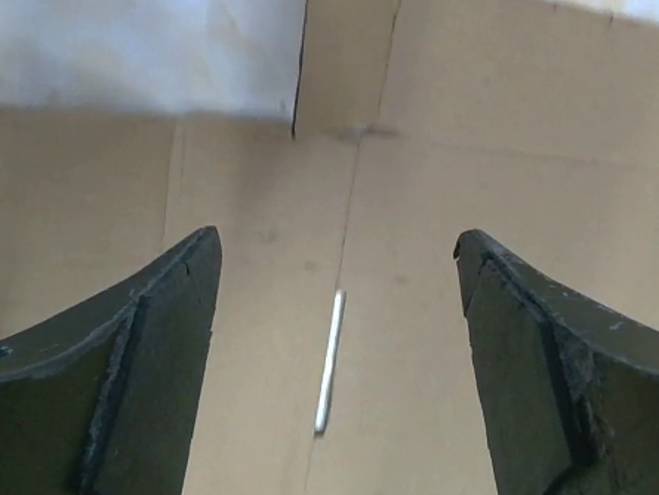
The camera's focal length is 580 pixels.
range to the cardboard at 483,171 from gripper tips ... 4 in
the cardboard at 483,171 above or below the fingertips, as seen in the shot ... above
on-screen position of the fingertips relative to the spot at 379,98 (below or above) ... below
